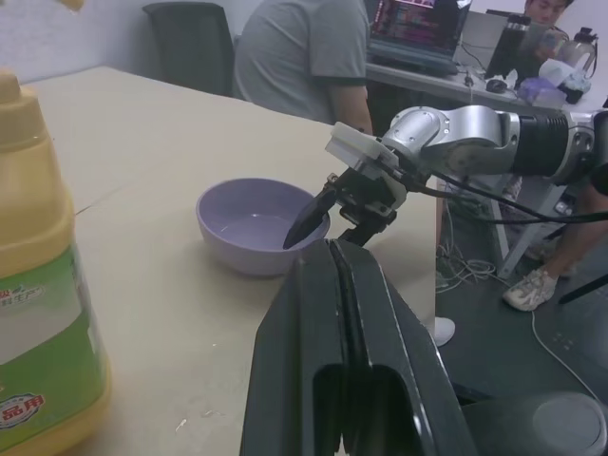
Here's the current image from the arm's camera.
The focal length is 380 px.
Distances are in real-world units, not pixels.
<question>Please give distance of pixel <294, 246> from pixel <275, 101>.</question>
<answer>~65.3 centimeters</answer>
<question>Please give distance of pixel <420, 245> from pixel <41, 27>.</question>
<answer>~78.2 centimeters</answer>
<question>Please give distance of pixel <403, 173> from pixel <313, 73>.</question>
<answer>~64.4 centimeters</answer>
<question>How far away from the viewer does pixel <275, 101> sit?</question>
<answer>~92.8 centimeters</answer>
